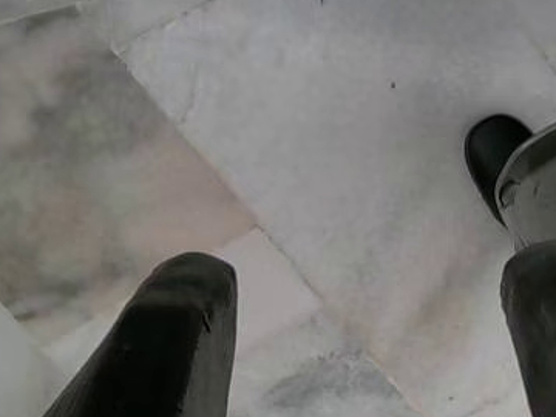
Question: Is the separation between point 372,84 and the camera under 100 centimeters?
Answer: Yep

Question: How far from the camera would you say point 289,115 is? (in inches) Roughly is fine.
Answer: 24 inches

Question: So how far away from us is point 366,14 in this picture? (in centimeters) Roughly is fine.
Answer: 59 centimeters

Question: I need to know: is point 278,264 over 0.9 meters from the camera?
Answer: Nope

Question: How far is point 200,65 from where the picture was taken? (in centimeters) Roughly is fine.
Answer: 63 centimeters

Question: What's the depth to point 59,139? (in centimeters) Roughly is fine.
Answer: 68 centimeters

